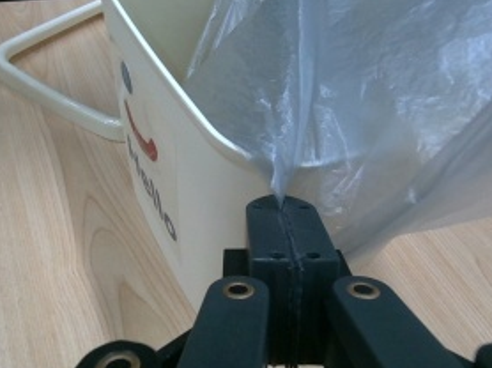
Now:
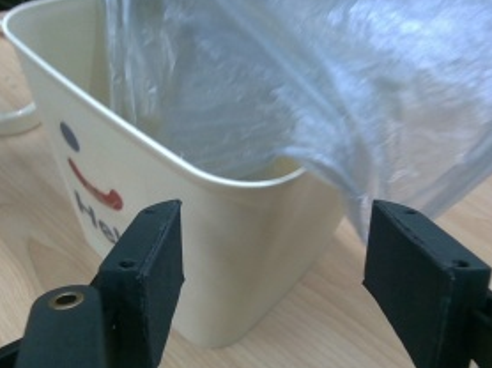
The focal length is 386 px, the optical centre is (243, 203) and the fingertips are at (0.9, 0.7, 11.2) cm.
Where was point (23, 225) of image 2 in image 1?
[119, 261]
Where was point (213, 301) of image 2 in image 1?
out of view
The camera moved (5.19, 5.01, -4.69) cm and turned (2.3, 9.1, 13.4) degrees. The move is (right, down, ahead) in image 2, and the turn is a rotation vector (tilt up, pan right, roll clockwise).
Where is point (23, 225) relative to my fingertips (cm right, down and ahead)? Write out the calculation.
Same point in image 1: (119, 261)
Lens distortion: small
Corrected for the turn = (119, 261) rotated by (-2.3, -9.1, -13.4) degrees = (67, 318)
Shift in y = 318 - 225 = 93 px
Pixels from centre = 318 - 203 = 115 px
Depth = (focal length * move down - pixels from centre * move ahead) / shift = (386 * 5.01 - 115 * (-4.69)) / 93 = (1933.86 - (-539.35)) / 93 = 2473.21 / 93 = 26.6 cm
Right of the camera = (x - centre x) * depth / focal length = (23 - 243) * 26.6 / 386 = -15.2 cm
Down from the camera = (y - centre y) * depth / focal length = (225 - 203) * 26.6 / 386 = 1.5 cm
Offset = (right, down, depth) - fingertips = (-15.2, 1.5, 26.6) - (0.9, 0.7, 11.2) = (-16.1, 0.8, 15.4) cm
Between the fingers? no
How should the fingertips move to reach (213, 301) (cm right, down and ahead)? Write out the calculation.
Same point in image 1: out of view, so can't triangulate
Estimated depth: about 18.8 cm
Right of the camera = (x - centre x) * depth / focal length = (213 - 243) * 18.8 / 386 = -1.5 cm
Down from the camera = (y - centre y) * depth / focal length = (301 - 203) * 18.8 / 386 = 4.8 cm
Offset = (right, down, depth) - fingertips = (-1.5, 4.8, 18.8) - (0.9, 0.7, 11.2) = (-2.4, 4.1, 7.6) cm
Between the fingers? no
